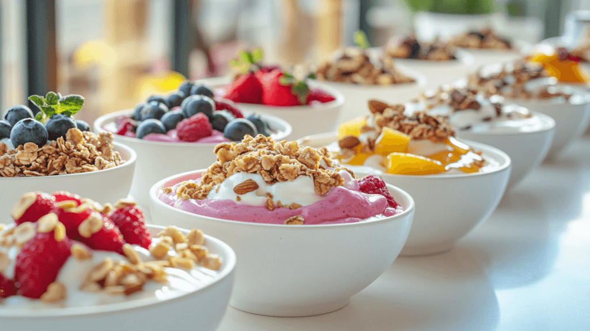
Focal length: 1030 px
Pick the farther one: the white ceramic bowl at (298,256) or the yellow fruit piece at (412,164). the yellow fruit piece
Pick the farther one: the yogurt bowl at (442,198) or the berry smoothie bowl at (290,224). the yogurt bowl
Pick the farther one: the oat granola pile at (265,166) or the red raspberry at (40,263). the oat granola pile
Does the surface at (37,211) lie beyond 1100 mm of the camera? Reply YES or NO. NO
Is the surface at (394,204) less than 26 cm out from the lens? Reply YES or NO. NO
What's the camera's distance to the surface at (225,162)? 22.6 in
